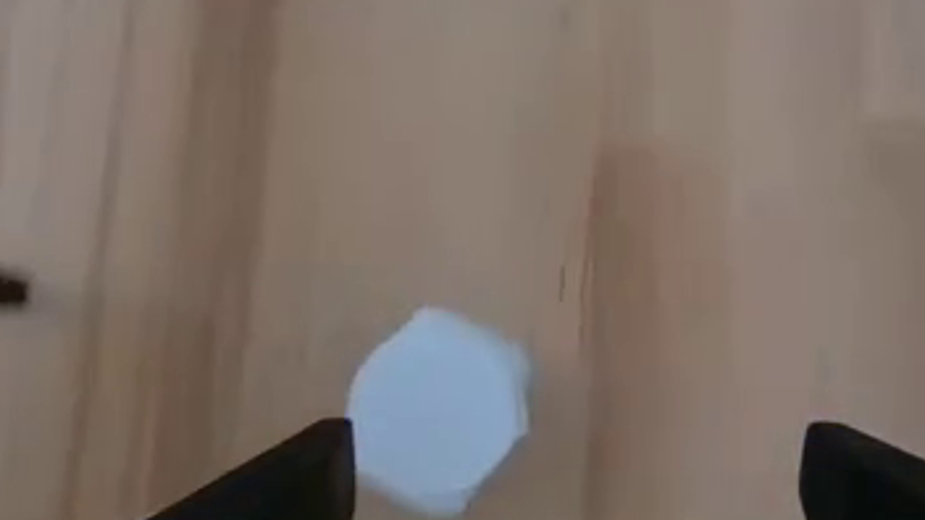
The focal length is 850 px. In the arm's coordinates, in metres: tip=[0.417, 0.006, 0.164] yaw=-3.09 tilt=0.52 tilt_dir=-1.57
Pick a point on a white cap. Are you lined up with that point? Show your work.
White cap: pixel (440, 413)
Going straight down, the gripper lands at: (536, 470)
Gap right in the image ≈ -0.026 m
Gap up in the image ≈ 0.013 m
Image right, in the arm's axes = (cos(yaw), sin(yaw)) = (cos(-3.09), sin(-3.09)) = (-0.999, -0.052)
Image up, in the arm's axes = (-sin(yaw), cos(yaw)) = (0.052, -0.999)
Move = gap right · image right + gap up · image up = -0.026 · (-0.999, -0.052) + 0.013 · (0.052, -0.999) = (0.027, -0.012) m
Target = tip + move = (0.417, 0.006) + (0.027, -0.012) = (0.444, -0.006) m
Length of the move = √(0.027² + (-0.012)²) = 0.030 m
Lined up (within 0.02 m)? 0.030 ≥ 0.02, so no
